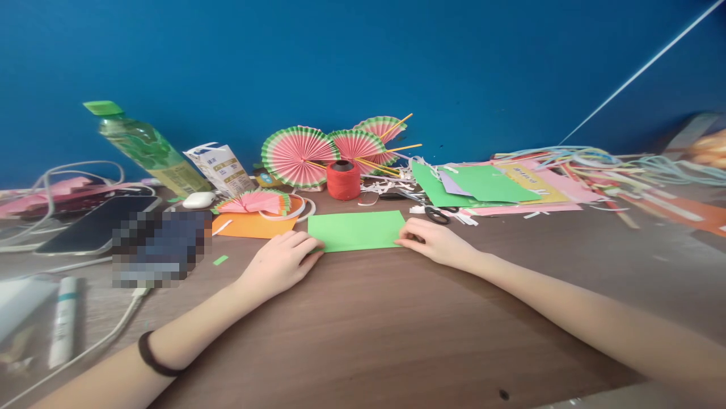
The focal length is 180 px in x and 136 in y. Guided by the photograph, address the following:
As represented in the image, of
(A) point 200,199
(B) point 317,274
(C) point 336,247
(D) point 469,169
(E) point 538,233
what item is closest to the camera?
(B) point 317,274

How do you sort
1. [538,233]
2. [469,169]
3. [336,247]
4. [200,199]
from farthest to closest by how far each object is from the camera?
[469,169]
[200,199]
[538,233]
[336,247]

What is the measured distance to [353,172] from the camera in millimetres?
330

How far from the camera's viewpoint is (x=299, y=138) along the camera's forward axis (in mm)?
325

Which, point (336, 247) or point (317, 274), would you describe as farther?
point (336, 247)

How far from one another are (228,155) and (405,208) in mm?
353

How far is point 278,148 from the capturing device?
1.084 feet

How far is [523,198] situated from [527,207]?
29 mm

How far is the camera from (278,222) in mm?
317

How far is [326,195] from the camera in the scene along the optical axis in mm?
397

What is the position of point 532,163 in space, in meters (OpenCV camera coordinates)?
(0.456, -0.147, 0.471)

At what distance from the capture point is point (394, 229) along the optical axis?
0.313 metres

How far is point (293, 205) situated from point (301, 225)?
0.052m

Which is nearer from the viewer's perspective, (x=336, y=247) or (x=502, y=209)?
(x=336, y=247)

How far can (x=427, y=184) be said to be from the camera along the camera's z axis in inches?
15.59

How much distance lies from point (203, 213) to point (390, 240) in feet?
1.147

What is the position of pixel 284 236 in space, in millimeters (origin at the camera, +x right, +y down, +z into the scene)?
(-98, 54, 247)

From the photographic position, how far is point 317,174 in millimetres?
377

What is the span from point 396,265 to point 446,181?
0.936 ft

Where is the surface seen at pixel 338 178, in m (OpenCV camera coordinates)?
(-0.033, -0.066, 0.329)

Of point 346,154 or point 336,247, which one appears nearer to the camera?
point 336,247

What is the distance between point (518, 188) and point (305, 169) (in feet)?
1.511

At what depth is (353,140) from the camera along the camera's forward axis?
34.4 centimetres
